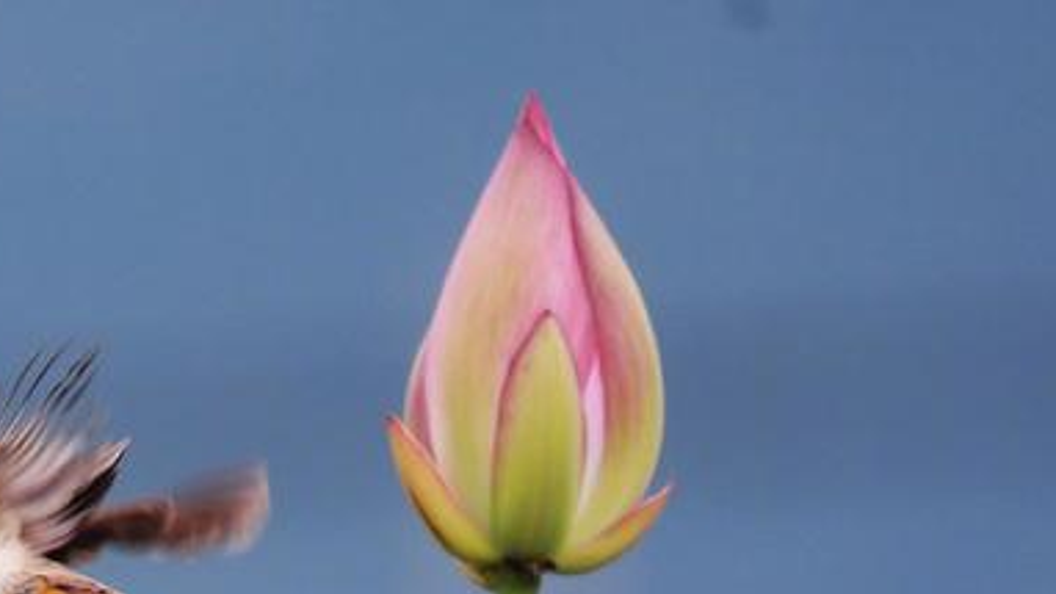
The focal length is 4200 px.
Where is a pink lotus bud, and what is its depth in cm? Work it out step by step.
Location: (532, 379)
Edges: (532, 567), (537, 98)
Span in the image = √((537 − 532)² + (567 − 98)²) = 469 px
Physical span ≈ 16.6 cm
Distance = focal length × physical span / span in the image = 4200 × 16.6 / 469 = 148.7 cm
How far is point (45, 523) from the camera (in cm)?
184.3
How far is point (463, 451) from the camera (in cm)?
149.7
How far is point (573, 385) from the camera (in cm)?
148.3
